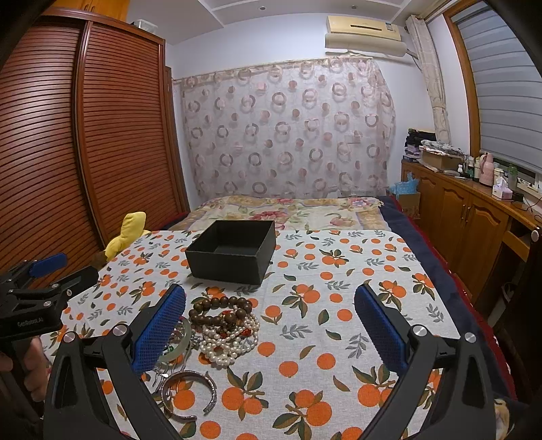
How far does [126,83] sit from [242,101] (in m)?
1.371

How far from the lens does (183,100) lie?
1.940 metres

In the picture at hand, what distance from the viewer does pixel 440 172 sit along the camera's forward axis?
120.0 cm

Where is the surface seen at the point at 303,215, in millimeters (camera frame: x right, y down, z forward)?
(208, -80, 1288)

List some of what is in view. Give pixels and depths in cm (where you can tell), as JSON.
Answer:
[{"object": "silver cuff", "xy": [189, 393], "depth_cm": 15.9}, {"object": "cabinet", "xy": [467, 217]}, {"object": "empty black box", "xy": [233, 250]}, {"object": "floral cover", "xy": [288, 210], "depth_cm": 138.7}]

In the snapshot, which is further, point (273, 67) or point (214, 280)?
point (273, 67)

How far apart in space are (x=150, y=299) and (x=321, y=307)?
0.906ft

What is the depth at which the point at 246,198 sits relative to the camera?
1.587 metres

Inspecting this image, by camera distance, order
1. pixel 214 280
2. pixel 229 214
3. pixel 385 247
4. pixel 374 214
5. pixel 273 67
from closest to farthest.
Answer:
pixel 214 280 → pixel 385 247 → pixel 374 214 → pixel 229 214 → pixel 273 67

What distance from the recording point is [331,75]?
1638 mm

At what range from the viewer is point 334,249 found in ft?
1.295

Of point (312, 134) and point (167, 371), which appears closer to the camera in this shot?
point (167, 371)

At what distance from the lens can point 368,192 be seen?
2066mm

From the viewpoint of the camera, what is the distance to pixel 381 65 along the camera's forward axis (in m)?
1.463

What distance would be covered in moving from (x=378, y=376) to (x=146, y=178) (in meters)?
1.339

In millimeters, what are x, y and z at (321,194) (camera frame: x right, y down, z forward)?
(567, -373, 2206)

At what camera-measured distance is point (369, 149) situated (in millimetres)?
1879

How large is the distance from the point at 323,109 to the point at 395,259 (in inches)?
77.85
